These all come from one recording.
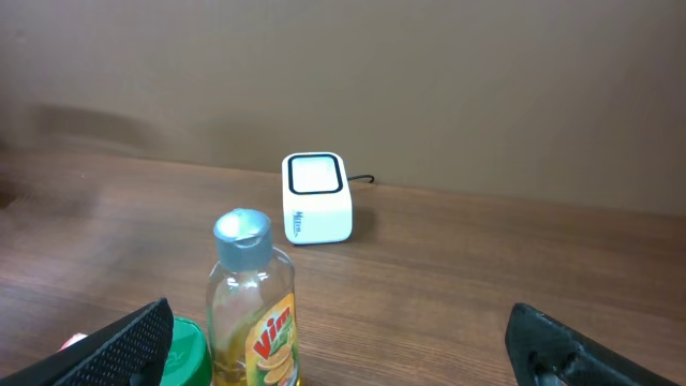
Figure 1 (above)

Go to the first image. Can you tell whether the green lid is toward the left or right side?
left
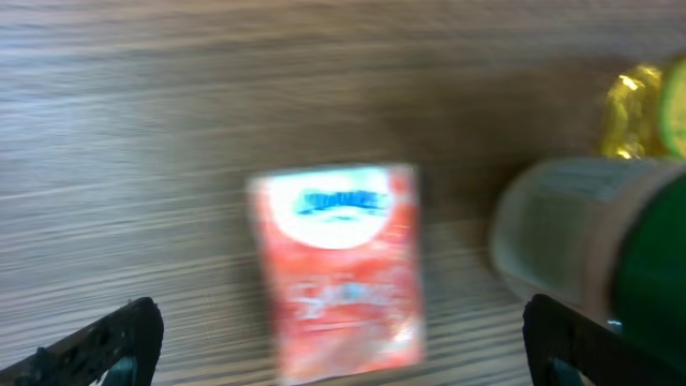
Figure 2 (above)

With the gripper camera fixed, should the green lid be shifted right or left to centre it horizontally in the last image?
left
